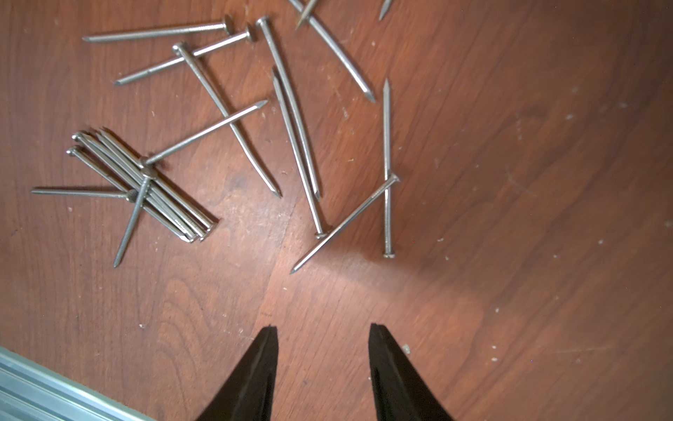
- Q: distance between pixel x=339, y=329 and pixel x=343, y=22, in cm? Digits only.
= 14.1
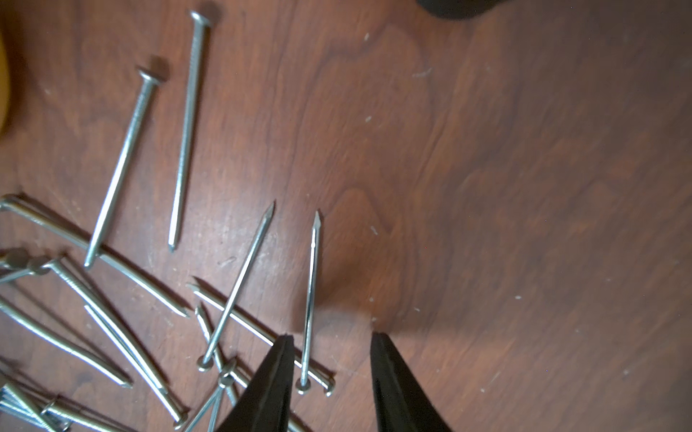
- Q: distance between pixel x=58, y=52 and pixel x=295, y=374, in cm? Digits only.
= 13.5
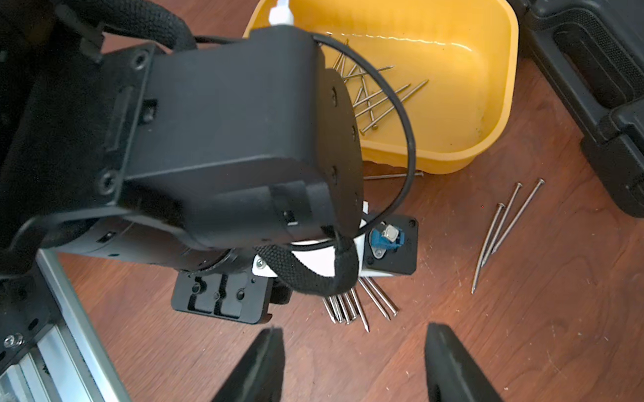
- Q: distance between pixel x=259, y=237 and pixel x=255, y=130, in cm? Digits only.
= 4.2
